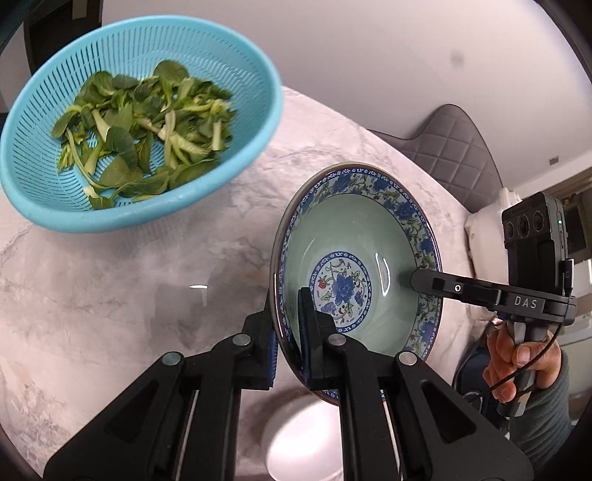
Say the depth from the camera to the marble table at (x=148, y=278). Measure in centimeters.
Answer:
16.5 centimetres
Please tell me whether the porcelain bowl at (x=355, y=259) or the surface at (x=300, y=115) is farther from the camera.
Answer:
The surface at (x=300, y=115)
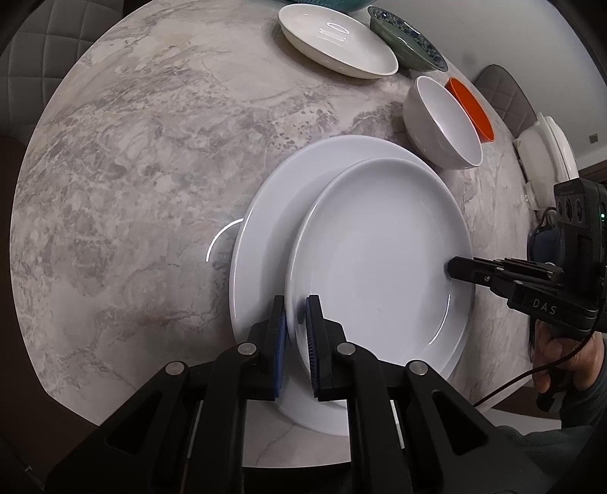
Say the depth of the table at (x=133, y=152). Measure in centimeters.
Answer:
12.4 centimetres
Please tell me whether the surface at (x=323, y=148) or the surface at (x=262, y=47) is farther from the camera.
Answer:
The surface at (x=262, y=47)
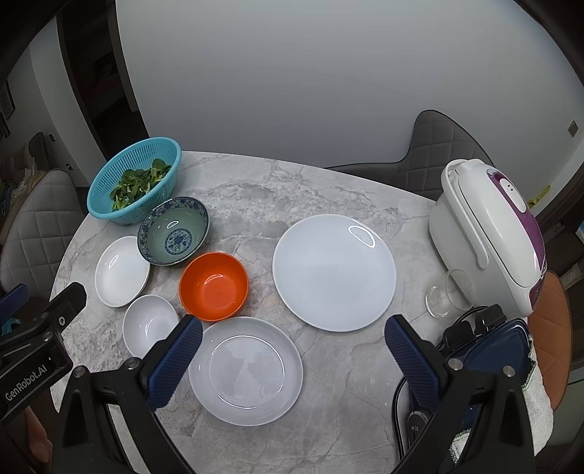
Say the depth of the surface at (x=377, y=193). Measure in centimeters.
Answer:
49.4 centimetres
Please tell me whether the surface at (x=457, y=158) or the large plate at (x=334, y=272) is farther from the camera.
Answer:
The surface at (x=457, y=158)
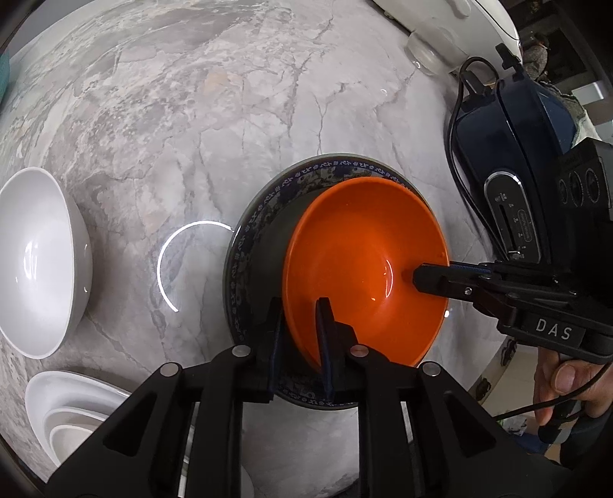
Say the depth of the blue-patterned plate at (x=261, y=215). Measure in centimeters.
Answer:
10.7 centimetres
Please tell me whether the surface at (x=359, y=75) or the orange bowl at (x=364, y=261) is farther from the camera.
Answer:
The surface at (x=359, y=75)
